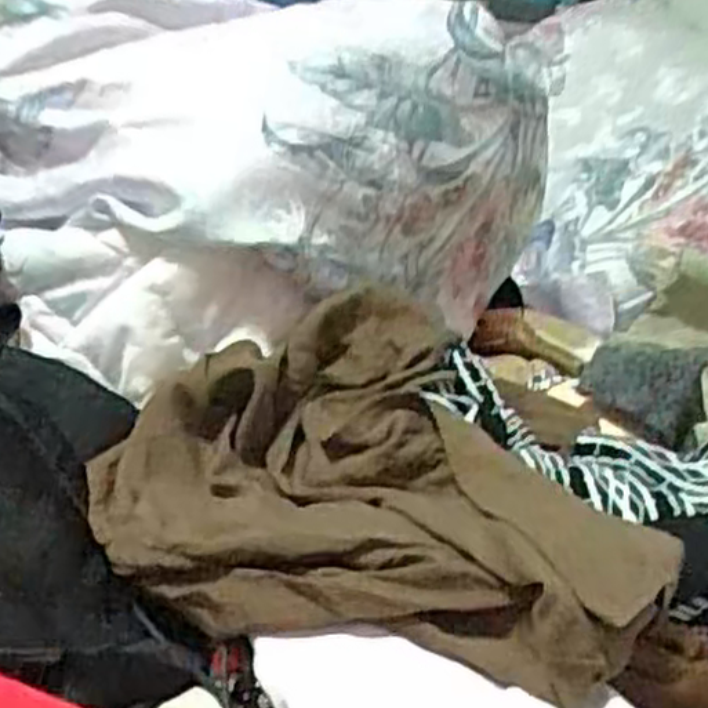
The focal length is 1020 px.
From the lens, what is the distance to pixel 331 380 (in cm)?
72.7

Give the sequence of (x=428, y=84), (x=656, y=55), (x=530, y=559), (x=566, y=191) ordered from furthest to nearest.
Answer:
(x=656, y=55)
(x=566, y=191)
(x=428, y=84)
(x=530, y=559)

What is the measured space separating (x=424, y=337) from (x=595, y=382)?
0.15 m

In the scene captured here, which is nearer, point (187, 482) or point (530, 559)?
point (530, 559)

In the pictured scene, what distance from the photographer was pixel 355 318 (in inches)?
29.26

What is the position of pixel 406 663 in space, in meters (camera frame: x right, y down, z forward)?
(0.026, 0.156, 0.511)

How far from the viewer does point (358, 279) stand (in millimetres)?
754

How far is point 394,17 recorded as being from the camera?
0.85 m

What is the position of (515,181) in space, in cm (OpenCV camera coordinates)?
(13.4, -14.3, 85.0)

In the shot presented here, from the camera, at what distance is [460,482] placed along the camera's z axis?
1.928ft

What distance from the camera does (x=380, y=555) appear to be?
530 mm

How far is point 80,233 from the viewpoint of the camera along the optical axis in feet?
2.46

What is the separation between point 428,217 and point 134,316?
0.24 m

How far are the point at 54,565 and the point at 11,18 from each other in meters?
0.45

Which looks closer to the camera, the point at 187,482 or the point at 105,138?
the point at 187,482

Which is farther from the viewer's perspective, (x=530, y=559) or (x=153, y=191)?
(x=153, y=191)

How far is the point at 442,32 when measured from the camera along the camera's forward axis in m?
0.83

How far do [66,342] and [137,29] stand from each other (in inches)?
10.32

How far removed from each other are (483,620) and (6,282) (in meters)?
0.46

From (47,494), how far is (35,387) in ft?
0.30

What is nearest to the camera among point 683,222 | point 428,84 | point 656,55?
point 428,84

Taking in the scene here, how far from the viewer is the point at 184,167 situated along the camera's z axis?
0.72 meters

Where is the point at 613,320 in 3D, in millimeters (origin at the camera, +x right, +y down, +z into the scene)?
(276, -35, 1082)
